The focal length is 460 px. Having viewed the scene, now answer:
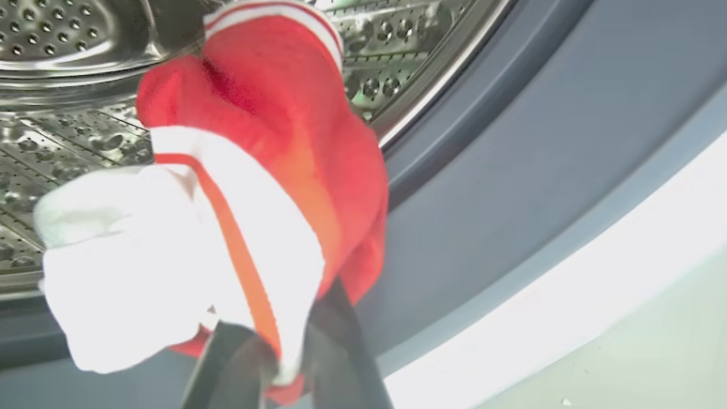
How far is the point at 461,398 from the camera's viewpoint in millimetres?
263

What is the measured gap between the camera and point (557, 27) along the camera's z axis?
195 millimetres

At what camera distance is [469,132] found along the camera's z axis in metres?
0.218

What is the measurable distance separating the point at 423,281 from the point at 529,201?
0.052 metres

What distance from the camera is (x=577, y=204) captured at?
18.2cm

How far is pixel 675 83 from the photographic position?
164 mm

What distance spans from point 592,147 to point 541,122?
0.073 ft

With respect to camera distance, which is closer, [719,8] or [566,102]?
[719,8]

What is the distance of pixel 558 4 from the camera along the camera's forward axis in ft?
0.643

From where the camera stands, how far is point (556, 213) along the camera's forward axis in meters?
0.185

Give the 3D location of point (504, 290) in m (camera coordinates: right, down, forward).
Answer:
(0.053, 0.033, 0.184)

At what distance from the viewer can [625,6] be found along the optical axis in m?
0.174

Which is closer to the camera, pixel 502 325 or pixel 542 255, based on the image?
pixel 542 255

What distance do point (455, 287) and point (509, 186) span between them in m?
0.048

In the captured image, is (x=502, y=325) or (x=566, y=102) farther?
(x=502, y=325)

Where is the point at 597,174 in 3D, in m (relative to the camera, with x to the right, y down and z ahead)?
(0.084, -0.011, 0.180)

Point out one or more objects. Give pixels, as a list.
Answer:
- red jersey (273,147)

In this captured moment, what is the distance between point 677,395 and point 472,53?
456 mm
